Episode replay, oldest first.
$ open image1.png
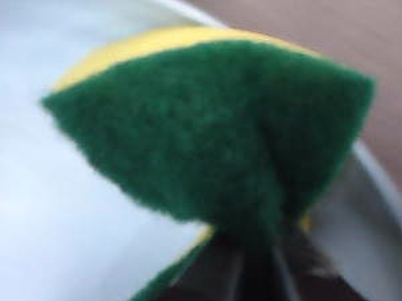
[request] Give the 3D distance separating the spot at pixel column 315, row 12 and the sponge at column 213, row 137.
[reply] roughly 23 cm
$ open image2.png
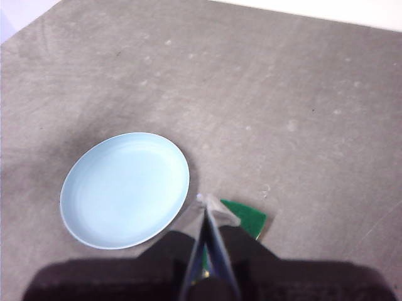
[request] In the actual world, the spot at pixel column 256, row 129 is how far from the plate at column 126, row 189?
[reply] roughly 24 cm
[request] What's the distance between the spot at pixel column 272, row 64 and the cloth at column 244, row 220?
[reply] roughly 36 cm
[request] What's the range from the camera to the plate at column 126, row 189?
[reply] roughly 45 cm
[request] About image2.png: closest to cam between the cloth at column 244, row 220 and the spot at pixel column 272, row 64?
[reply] the cloth at column 244, row 220
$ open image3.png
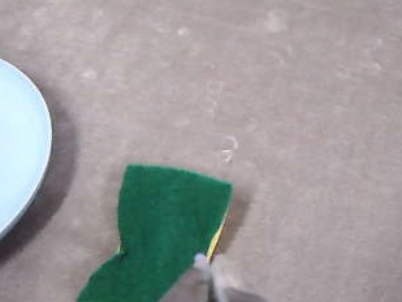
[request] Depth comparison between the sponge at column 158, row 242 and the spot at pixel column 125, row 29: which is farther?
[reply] the spot at pixel column 125, row 29
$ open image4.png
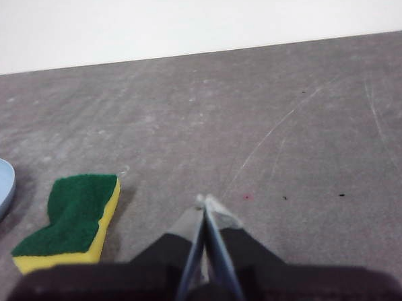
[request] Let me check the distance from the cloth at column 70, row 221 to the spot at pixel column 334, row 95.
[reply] roughly 40 cm
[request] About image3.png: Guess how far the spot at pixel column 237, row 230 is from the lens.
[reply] roughly 37 cm
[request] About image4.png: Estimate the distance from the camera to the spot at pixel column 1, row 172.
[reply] roughly 38 cm
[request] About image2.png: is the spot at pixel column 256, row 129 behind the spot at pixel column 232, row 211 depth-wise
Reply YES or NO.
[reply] YES
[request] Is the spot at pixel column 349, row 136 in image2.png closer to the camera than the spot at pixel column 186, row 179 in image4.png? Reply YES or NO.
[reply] NO
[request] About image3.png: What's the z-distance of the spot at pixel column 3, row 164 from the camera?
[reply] roughly 40 cm
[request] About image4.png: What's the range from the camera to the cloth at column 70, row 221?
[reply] roughly 27 cm
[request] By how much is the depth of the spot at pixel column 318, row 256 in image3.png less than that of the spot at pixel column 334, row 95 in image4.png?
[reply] 11 cm
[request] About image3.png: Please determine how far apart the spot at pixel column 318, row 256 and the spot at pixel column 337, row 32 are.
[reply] roughly 20 cm
